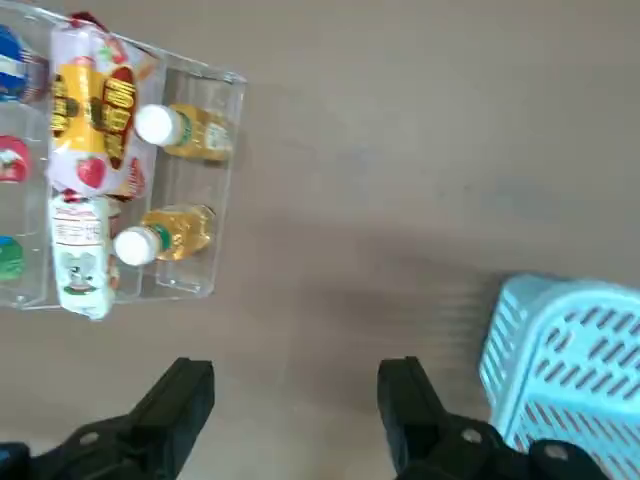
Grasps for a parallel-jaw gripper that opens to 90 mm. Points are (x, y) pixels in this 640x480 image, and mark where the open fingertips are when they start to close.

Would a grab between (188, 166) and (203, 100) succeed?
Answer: No

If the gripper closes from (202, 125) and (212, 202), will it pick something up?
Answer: No

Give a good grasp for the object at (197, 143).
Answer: [[166, 156], [175, 98]]

